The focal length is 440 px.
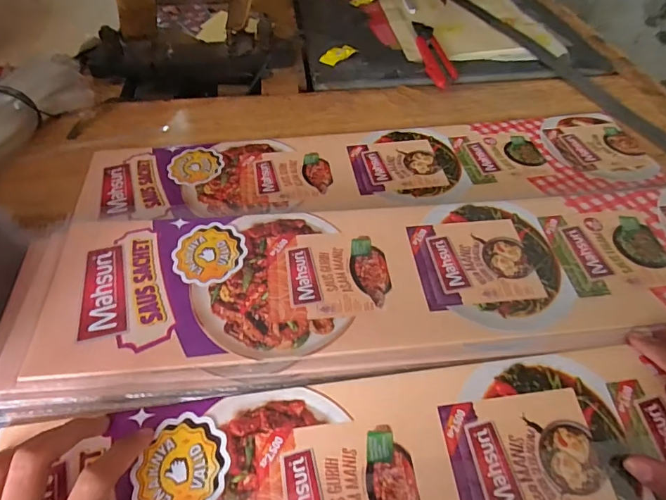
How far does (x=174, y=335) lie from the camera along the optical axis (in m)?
0.284

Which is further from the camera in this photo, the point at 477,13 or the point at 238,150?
the point at 477,13

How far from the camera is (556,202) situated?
1.225 ft

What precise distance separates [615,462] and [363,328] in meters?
0.164

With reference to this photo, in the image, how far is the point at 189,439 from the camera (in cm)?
25.5

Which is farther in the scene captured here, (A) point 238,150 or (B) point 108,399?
(A) point 238,150

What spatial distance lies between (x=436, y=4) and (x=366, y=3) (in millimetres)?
111

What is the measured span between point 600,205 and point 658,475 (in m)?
0.212

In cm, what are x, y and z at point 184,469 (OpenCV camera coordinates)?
(-8.4, 12.4, 24.7)

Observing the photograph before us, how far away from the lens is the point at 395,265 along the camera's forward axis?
12.88 inches

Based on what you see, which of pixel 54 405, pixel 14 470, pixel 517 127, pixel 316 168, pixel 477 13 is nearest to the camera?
pixel 14 470

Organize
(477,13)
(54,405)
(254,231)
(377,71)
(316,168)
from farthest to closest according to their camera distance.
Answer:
(477,13) > (377,71) > (316,168) > (254,231) > (54,405)

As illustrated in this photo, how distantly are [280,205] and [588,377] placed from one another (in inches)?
10.59

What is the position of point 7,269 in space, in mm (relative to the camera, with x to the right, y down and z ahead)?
(-230, 14, 311)

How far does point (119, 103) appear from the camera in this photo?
0.505 metres

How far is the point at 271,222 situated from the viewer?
346 mm

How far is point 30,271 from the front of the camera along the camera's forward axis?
31.1 centimetres

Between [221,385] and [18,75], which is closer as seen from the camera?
[221,385]

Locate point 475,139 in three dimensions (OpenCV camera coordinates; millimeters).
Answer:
(152, -117, 466)

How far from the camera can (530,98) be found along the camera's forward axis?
1.781 feet

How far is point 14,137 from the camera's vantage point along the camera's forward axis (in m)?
0.435

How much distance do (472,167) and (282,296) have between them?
24.5cm

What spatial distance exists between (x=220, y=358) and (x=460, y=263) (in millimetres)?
184
